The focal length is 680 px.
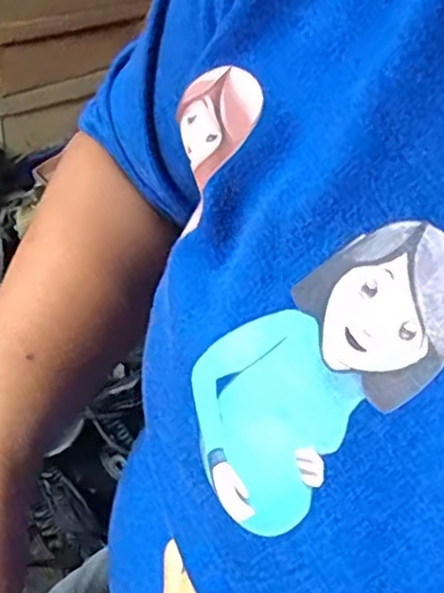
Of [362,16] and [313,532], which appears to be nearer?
[313,532]

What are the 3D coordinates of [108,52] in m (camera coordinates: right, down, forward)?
(-0.195, -0.418, 1.157)

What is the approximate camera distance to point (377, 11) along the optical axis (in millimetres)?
191

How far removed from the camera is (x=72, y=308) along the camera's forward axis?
30.8cm

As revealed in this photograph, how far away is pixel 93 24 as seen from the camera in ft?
3.666

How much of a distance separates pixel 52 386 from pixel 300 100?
16.5 centimetres

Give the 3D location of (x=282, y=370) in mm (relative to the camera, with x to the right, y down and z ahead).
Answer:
(16, 20, 184)

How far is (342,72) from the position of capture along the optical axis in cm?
19.9

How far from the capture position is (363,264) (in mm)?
184

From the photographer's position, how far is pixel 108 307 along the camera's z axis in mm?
321

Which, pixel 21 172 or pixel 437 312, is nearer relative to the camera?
pixel 437 312

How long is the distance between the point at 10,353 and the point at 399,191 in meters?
0.186

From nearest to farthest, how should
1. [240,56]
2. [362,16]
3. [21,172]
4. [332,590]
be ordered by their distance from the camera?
[332,590], [362,16], [240,56], [21,172]

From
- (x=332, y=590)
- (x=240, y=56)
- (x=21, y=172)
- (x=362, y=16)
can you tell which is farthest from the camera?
(x=21, y=172)

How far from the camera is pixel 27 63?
3.450ft

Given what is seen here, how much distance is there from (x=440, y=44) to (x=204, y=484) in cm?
13.4

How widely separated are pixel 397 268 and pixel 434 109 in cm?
4.2

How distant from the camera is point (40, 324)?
0.989 feet

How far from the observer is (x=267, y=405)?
0.183 metres

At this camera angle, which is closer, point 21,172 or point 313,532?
point 313,532

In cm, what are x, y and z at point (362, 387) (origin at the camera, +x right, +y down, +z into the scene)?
(3.5, 2.3, 17.5)

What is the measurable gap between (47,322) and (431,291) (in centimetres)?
18.4
